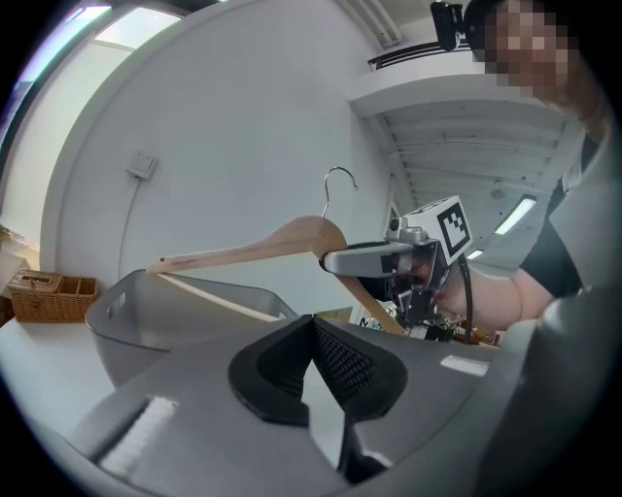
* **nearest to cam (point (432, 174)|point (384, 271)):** point (384, 271)
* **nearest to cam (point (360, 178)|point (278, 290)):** point (278, 290)
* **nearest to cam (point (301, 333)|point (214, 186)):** point (301, 333)
